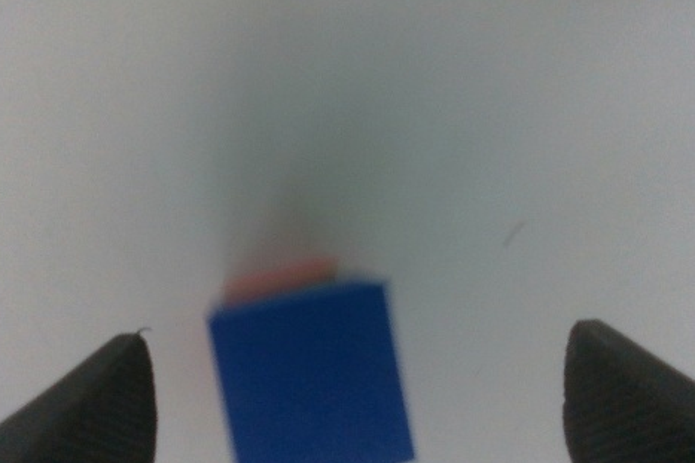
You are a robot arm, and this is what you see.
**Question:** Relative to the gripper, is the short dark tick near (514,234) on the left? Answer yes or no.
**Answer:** No

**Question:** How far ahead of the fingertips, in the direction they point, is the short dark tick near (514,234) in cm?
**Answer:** 21.5 cm

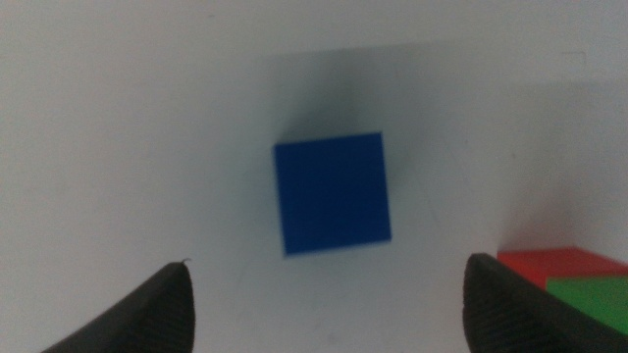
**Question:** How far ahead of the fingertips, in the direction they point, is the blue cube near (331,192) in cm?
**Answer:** 8.3 cm

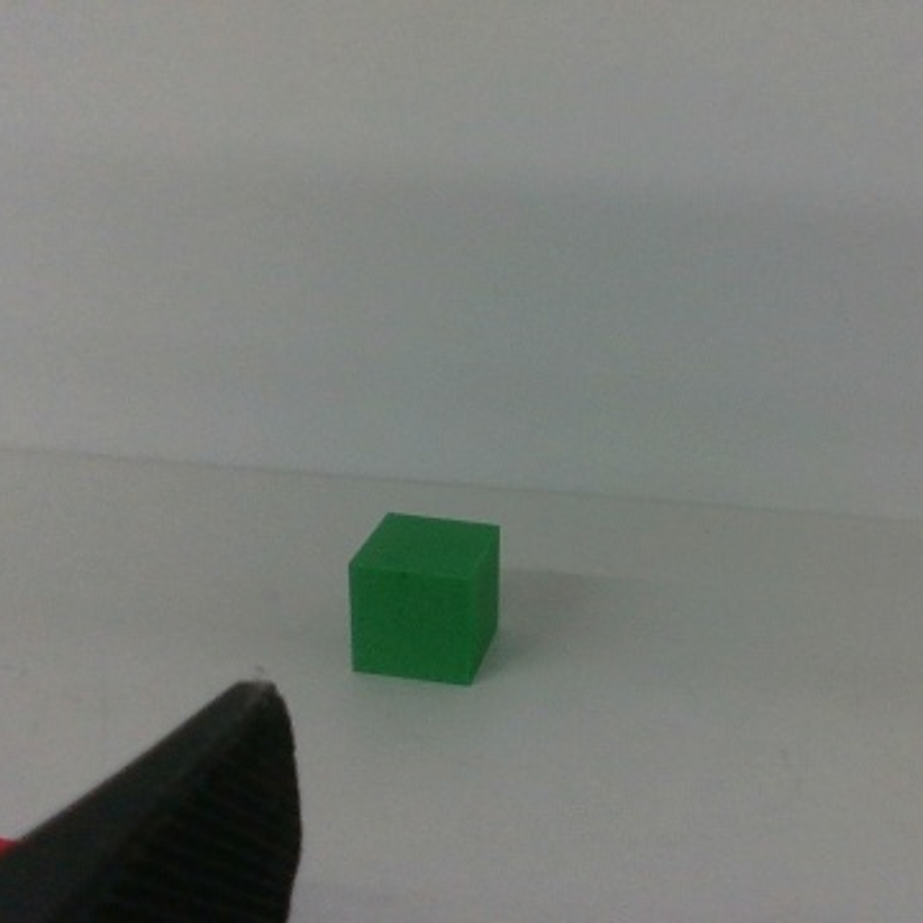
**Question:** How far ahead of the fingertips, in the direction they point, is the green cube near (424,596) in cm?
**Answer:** 32.0 cm

